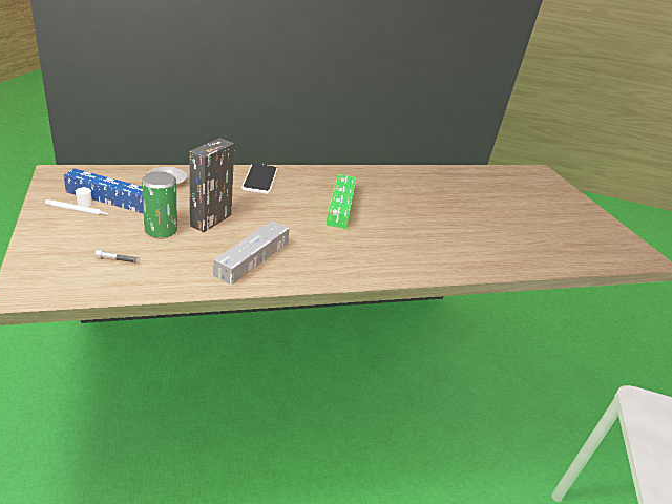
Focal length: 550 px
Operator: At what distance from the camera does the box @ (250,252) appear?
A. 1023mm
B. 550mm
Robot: A. 1023mm
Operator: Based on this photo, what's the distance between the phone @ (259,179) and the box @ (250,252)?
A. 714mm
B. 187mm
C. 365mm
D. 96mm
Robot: C. 365mm
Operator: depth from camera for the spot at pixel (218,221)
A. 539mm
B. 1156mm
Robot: B. 1156mm
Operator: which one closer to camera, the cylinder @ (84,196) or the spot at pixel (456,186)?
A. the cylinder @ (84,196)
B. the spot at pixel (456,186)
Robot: A. the cylinder @ (84,196)
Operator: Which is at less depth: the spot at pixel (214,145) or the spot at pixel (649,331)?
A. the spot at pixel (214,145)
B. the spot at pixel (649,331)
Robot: A. the spot at pixel (214,145)
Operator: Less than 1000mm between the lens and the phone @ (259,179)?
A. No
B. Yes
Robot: A. No
